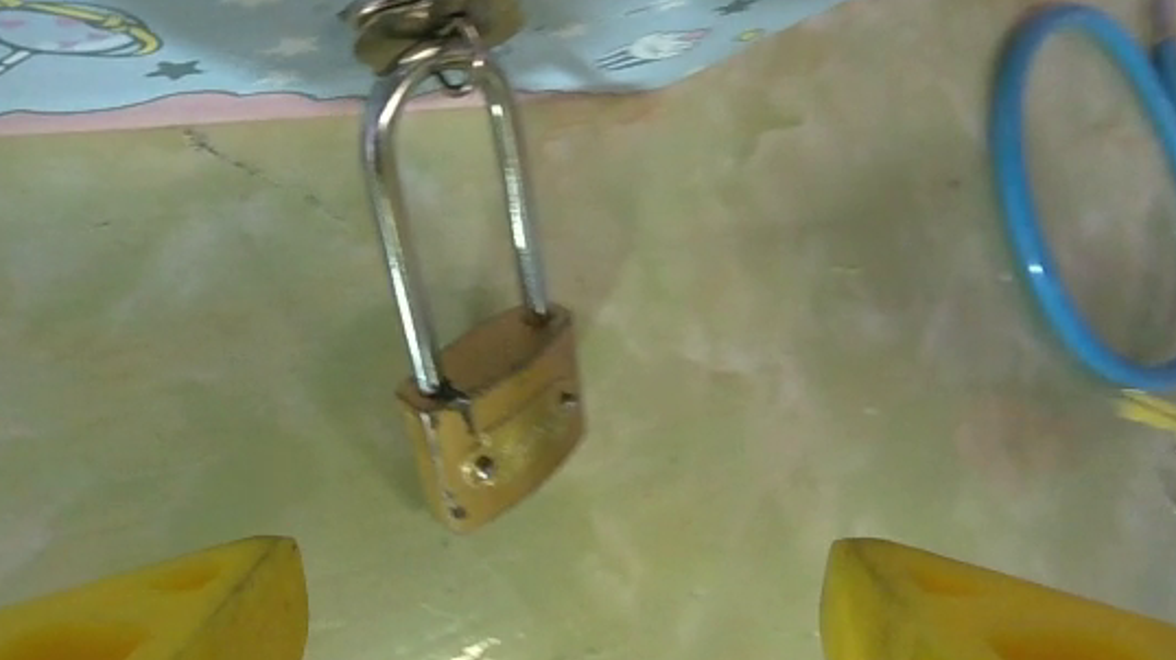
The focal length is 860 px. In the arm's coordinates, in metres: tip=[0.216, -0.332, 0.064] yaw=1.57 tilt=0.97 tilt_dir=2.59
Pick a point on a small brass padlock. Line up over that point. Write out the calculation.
Small brass padlock: pixel (492, 407)
Where the gripper would land: (373, 515)
Gap right in the image ≈ 0.008 m
Gap up in the image ≈ 0.016 m
Image right, in the arm's axes = (cos(yaw), sin(yaw)) = (cos(1.57), sin(1.57)) = (0.001, 1.000)
Image up, in the arm's axes = (-sin(yaw), cos(yaw)) = (-1.000, 0.001)
Move = gap right × image right + gap up × image up = 0.008 × (0.001, 1.000) + 0.016 × (-1.000, 0.001) = (-0.016, 0.008) m
New position = tip + move = (0.216, -0.332) + (-0.016, 0.008) = (0.200, -0.324) m
Length of the move = √((-0.016)² + 0.008²) = 0.018 m
Already lined up (within 0.02 m)? 0.018 < 0.02, so yes
